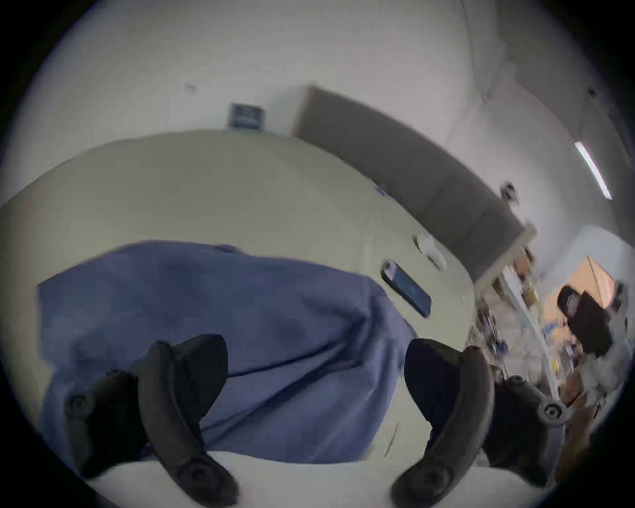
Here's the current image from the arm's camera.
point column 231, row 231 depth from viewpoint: 11in
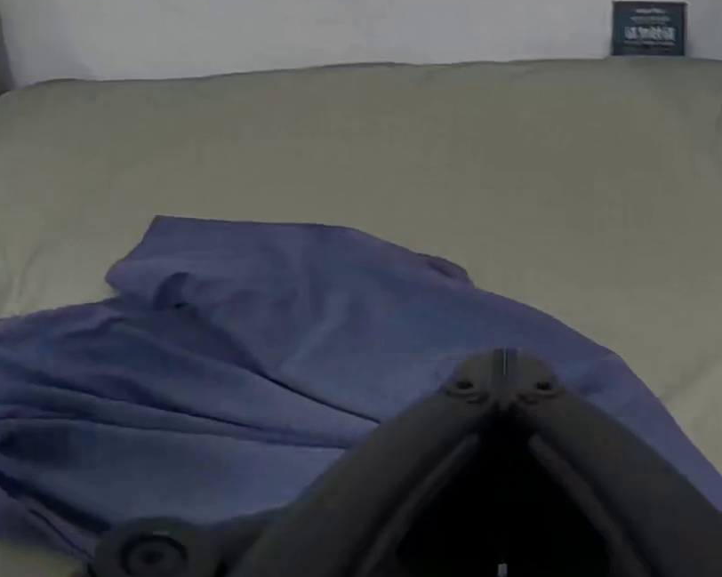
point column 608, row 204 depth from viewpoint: 19in
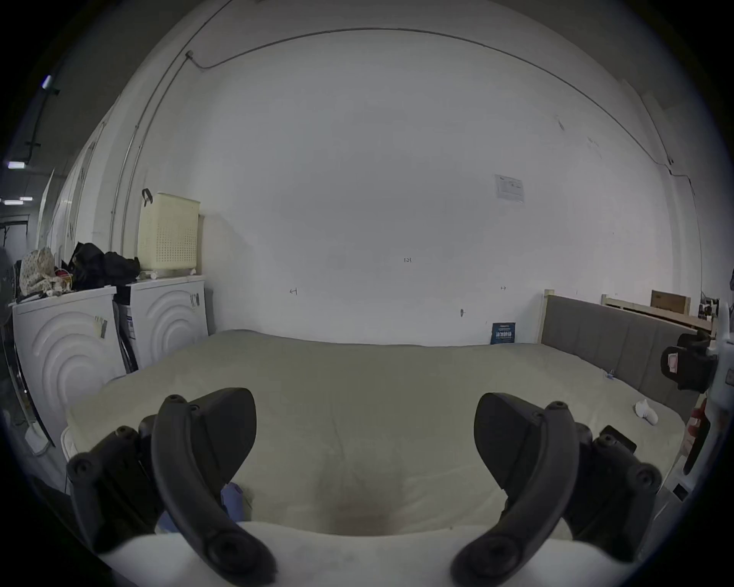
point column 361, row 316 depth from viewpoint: 48in
